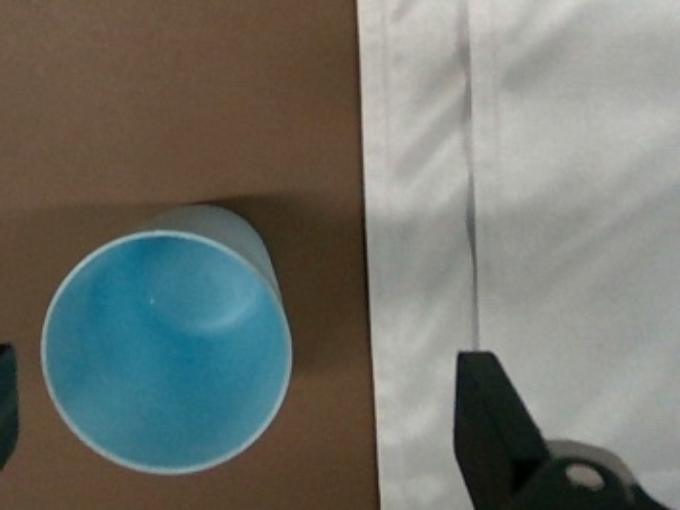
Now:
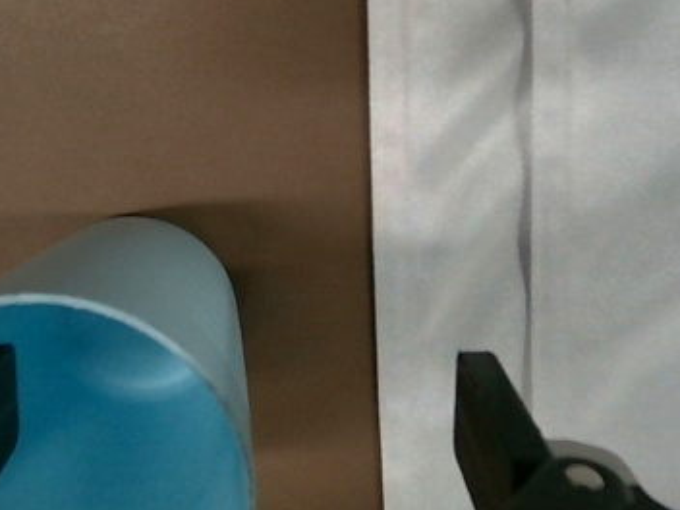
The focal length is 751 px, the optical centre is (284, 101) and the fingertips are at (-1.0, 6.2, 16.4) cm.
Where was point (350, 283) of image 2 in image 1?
[350, 250]
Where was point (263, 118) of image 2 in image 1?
[289, 135]
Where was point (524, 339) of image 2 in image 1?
[472, 290]
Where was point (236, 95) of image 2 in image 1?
[270, 120]
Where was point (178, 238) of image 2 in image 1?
[229, 219]
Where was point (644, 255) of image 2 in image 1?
[554, 231]
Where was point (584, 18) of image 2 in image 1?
[505, 66]
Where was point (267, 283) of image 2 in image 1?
[292, 249]
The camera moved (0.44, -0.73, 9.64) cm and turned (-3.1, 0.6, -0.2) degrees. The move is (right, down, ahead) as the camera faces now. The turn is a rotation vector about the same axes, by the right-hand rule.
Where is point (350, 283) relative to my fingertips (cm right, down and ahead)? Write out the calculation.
Match in image 1: (350, 250)
Lens distortion: small
With the camera's turn undone = (350, 250) rotated by (3.1, -0.6, 0.2) degrees = (341, 208)
Shift in y = 208 - 283 = -75 px
Pixels from centre = 208 - 101 = 107 px
Depth = (focal length * move down - pixels from centre * move ahead) / shift = (751 * (-0.73) - 107 * 9.64) / (-75) = (-548.23 - 1031.48) / (-75) = -1579.71 / (-75) = 21.1 cm
Right of the camera = (x - centre x) * depth / focal length = (350 - 284) * 21.1 / 751 = 1.9 cm
Down from the camera = (y - centre y) * depth / focal length = (283 - 101) * 21.1 / 751 = 5.1 cm
From the fingertips = (right, down, depth) - fingertips = (1.9, 5.1, 21.1) - (-1.0, 6.2, 16.4) = (2.9, -1.1, 4.7) cm
If I closed now, would that point be between the fingertips? no
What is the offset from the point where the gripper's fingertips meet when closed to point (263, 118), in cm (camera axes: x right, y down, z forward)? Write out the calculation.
Match in image 1: (289, 135)
Lens distortion: small
With the camera's turn undone = (289, 135) rotated by (3.1, -0.6, 0.2) degrees = (281, 94)
Shift in y = 94 - 118 = -24 px
Pixels from centre = 94 - 101 = -7 px
Depth = (focal length * move down - pixels from centre * move ahead) / shift = (751 * (-0.73) - (-7) * 9.64) / (-24) = (-548.23 - (-67.48)) / (-24) = -480.75 / (-24) = 20.0 cm
Right of the camera = (x - centre x) * depth / focal length = (263 - 284) * 20.0 / 751 = -0.6 cm
Down from the camera = (y - centre y) * depth / focal length = (118 - 101) * 20.0 / 751 = 0.5 cm
From the fingertips = (right, down, depth) - fingertips = (-0.6, 0.5, 20.0) - (-1.0, 6.2, 16.4) = (0.4, -5.7, 3.6) cm
If I closed now, would that point be between the fingertips? no
